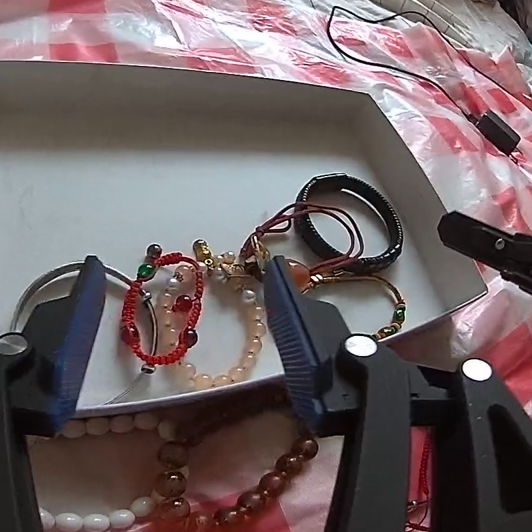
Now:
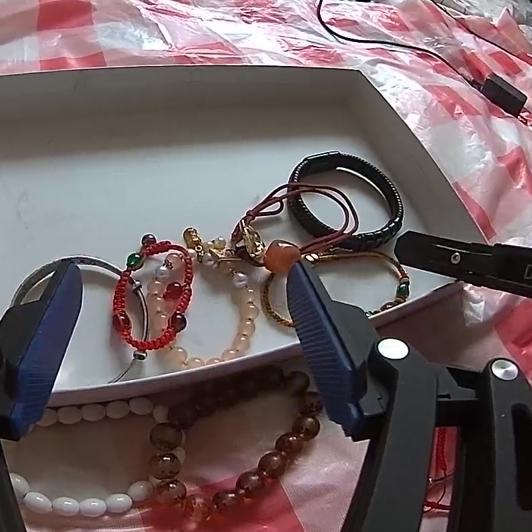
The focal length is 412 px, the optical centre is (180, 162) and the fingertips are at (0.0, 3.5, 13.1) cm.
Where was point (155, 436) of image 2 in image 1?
[164, 454]
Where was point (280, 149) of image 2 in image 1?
[287, 166]
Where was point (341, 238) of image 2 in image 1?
[346, 262]
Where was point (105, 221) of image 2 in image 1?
[111, 228]
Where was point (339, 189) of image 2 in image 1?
[346, 211]
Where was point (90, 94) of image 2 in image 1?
[102, 89]
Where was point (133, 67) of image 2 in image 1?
[149, 67]
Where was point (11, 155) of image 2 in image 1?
[15, 145]
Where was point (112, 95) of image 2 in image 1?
[124, 92]
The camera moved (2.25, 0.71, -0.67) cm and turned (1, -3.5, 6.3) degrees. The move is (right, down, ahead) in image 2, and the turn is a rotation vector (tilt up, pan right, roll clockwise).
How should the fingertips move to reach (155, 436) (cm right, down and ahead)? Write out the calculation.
Same point in image 1: (164, 454)
Lens distortion: too large to triangulate
Depth by eye ~ 13.1 cm
Right of the camera ~ -0.9 cm
Down from the camera ~ 10.4 cm
Offset = (right, down, depth) - fingertips = (-0.9, 10.4, 13.1) - (0.0, 3.5, 13.1) = (-0.9, 6.9, 0.0) cm
Between the fingers? no
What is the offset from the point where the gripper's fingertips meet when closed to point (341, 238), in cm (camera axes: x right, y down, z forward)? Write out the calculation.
Same point in image 1: (346, 262)
Lens distortion: too large to triangulate
Depth by eye ~ 21.2 cm
Right of the camera ~ 8.8 cm
Down from the camera ~ 4.2 cm
Offset = (right, down, depth) - fingertips = (8.8, 4.2, 21.2) - (0.0, 3.5, 13.1) = (8.8, 0.7, 8.1) cm
Between the fingers? no
